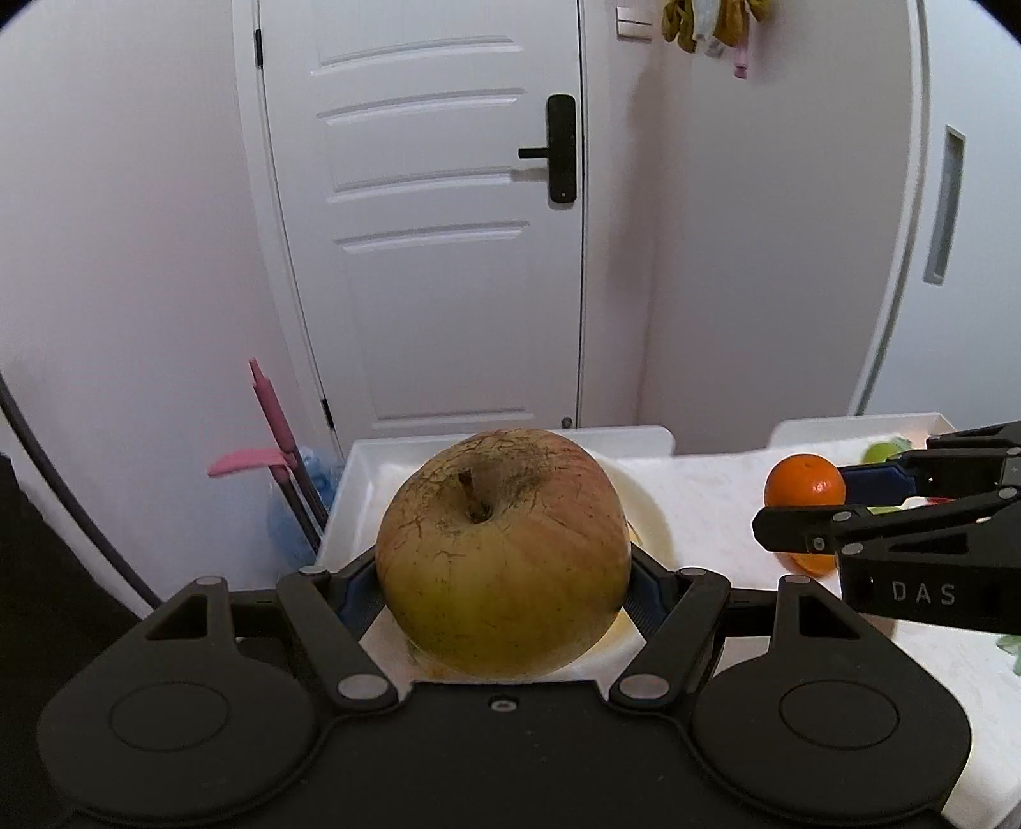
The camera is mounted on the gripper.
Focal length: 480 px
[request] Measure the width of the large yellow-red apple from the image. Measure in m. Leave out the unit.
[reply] 0.064
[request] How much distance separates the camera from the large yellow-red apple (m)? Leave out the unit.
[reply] 0.101
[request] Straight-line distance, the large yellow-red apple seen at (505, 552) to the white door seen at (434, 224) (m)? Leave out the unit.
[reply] 1.126
